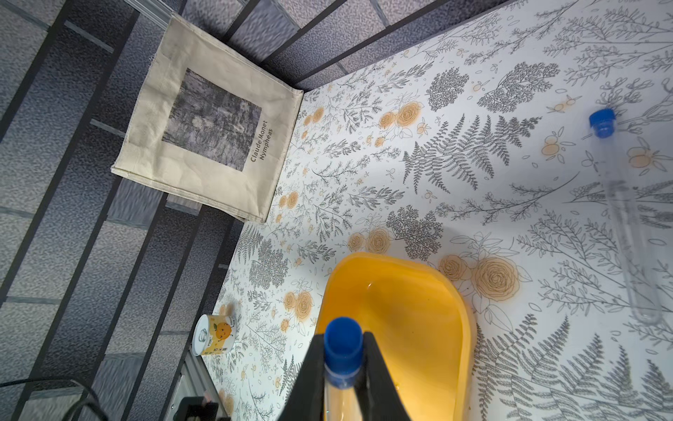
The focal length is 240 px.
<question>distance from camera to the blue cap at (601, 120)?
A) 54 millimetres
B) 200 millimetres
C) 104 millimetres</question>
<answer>B</answer>
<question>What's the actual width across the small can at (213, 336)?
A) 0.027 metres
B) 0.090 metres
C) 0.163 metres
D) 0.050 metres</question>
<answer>B</answer>
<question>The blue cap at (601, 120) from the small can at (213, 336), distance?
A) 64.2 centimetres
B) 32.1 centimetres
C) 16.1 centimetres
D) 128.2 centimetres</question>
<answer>A</answer>
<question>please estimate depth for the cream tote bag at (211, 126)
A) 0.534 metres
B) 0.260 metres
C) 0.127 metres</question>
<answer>A</answer>
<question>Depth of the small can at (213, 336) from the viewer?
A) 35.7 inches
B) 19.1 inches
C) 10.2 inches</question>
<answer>B</answer>
